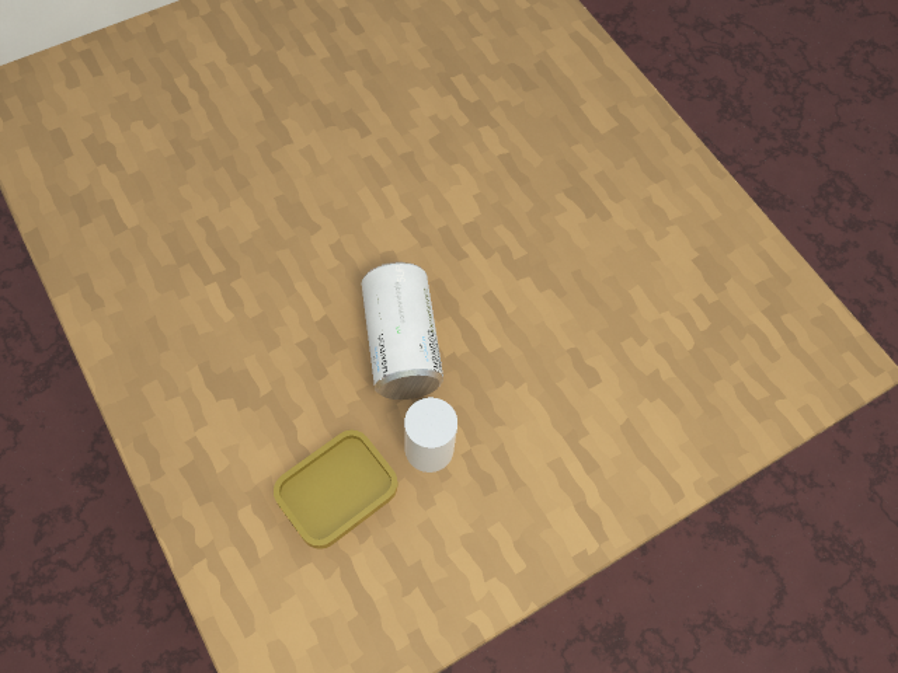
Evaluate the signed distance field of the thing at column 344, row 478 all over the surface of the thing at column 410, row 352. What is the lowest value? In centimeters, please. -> 4.0
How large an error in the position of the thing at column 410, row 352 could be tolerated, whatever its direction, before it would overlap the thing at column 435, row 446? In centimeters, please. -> 2.8
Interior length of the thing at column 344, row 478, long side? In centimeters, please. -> 9.1
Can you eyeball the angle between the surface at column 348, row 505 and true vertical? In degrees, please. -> 90
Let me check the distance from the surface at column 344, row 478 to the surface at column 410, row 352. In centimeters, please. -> 13.3
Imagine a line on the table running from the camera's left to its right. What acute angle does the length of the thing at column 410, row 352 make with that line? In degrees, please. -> 81
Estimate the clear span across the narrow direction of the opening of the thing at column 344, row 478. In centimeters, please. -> 6.7
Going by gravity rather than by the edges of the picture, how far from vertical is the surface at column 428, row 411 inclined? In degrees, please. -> 90
